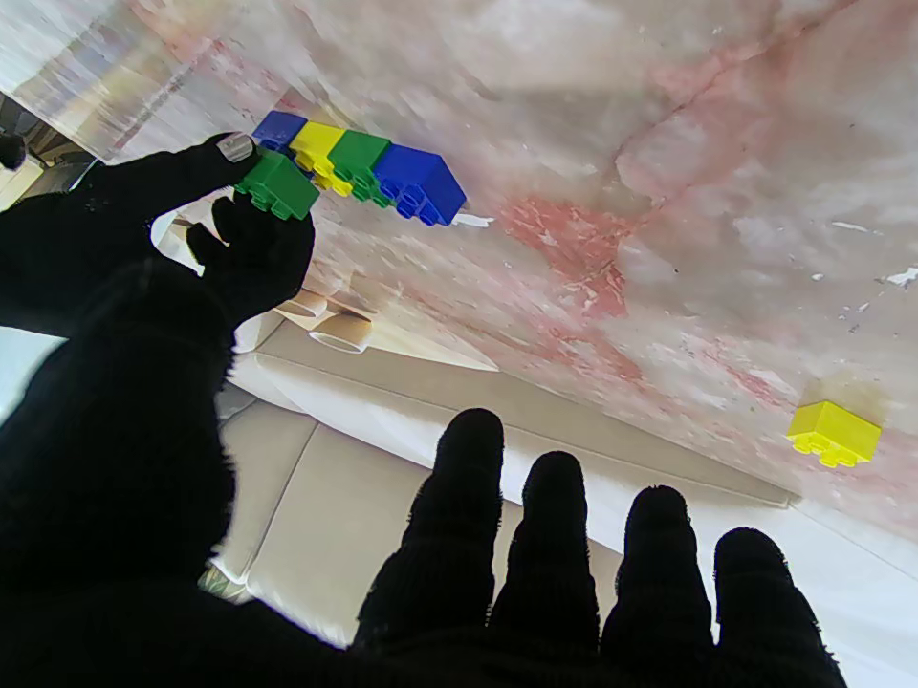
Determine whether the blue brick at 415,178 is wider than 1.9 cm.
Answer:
yes
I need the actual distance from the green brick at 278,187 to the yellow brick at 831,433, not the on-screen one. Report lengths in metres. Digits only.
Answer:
0.312
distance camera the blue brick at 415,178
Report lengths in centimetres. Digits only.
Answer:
24.1
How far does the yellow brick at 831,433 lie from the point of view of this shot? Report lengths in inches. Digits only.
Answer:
10.6
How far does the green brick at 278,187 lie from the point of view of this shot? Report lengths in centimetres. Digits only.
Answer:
26.8
